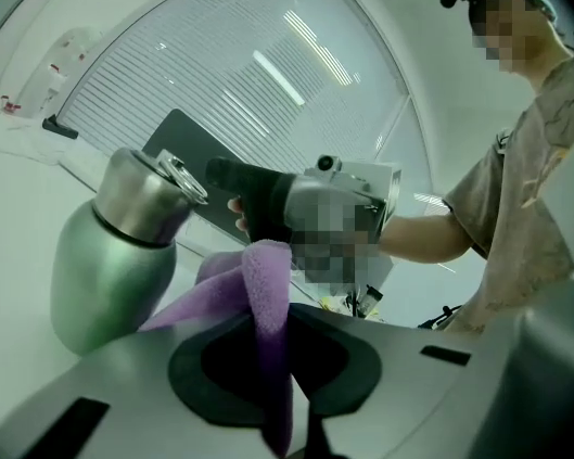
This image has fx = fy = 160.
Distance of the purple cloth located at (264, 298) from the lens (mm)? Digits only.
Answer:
87
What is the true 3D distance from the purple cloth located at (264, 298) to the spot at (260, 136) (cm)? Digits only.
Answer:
63
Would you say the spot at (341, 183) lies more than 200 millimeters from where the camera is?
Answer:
Nope.
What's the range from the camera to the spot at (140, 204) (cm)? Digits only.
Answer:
6
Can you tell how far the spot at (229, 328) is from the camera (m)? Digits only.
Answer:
0.07
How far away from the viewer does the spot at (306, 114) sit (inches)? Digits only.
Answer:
25
